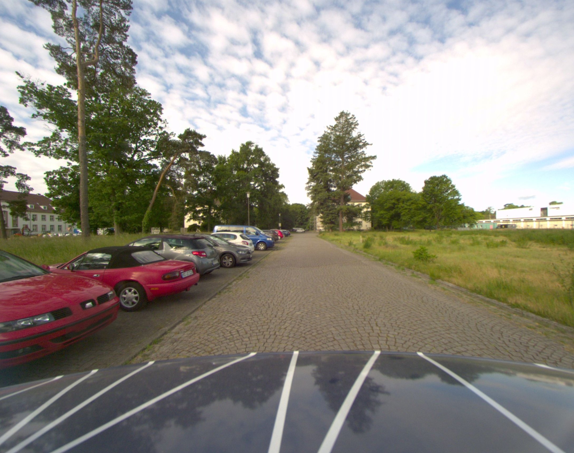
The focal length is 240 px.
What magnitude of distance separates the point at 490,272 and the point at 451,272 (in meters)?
1.64

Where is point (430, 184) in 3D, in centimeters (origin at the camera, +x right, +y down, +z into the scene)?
(2809, -829, 4611)

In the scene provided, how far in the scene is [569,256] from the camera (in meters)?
11.3

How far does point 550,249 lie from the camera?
14156 mm

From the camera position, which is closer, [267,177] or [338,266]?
[338,266]

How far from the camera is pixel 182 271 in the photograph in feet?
17.9

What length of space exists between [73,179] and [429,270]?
7415 centimetres

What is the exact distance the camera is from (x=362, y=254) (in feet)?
49.3

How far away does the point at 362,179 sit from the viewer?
54858 mm

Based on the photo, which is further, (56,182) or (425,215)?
(56,182)

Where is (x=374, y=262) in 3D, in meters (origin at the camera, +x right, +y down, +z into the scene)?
(4.35, 1.79, 11.73)

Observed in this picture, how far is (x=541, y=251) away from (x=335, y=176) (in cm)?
4300

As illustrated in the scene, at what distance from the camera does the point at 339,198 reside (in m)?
62.5

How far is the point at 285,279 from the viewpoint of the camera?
813cm

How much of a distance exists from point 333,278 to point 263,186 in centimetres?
7023

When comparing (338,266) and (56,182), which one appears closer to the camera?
(338,266)

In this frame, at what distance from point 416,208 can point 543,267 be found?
46.3m

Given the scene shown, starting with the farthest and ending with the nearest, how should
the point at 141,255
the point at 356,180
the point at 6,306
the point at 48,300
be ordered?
the point at 356,180
the point at 141,255
the point at 48,300
the point at 6,306

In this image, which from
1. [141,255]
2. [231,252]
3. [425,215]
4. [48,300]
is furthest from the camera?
[425,215]

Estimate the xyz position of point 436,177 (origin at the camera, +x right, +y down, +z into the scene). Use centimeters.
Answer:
(2894, -948, 4558)

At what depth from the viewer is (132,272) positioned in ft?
16.4

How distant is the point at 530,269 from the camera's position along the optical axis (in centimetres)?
838

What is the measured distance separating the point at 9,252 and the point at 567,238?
2953 centimetres
